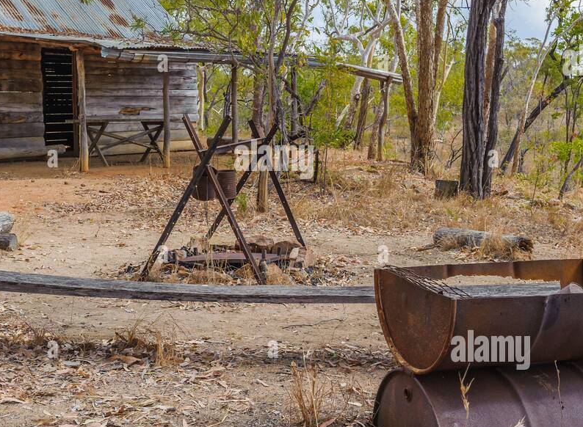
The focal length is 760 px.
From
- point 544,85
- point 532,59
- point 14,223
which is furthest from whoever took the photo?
point 532,59

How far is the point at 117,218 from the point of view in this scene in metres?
11.6

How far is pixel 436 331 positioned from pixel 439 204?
9.36 m

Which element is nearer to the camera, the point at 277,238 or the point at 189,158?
the point at 277,238

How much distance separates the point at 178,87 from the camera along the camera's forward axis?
20646 mm

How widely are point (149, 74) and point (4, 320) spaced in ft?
47.3

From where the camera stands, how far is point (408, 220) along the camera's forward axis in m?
11.5

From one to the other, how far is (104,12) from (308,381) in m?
16.3

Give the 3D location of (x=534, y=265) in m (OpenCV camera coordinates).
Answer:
(1.63, 0.35, 5.14)

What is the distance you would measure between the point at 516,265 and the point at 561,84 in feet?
56.2

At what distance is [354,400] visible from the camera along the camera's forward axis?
498 cm

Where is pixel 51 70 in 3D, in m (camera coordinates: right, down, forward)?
(-6.71, -4.00, 20.98)

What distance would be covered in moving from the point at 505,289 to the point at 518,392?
0.59 m

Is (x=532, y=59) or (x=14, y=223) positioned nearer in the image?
(x=14, y=223)

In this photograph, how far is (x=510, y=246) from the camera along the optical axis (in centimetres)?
923

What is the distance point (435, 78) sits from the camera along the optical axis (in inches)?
729

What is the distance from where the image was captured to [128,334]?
19.9 ft

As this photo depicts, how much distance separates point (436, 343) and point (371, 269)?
15.9 ft

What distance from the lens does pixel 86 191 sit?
45.9 ft

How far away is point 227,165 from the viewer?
18756 mm

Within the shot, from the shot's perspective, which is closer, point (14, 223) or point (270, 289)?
point (270, 289)

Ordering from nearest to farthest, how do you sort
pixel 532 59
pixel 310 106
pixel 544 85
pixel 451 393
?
pixel 451 393 < pixel 310 106 < pixel 544 85 < pixel 532 59

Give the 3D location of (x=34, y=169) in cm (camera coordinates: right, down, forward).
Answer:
(-577, -100, 1697)
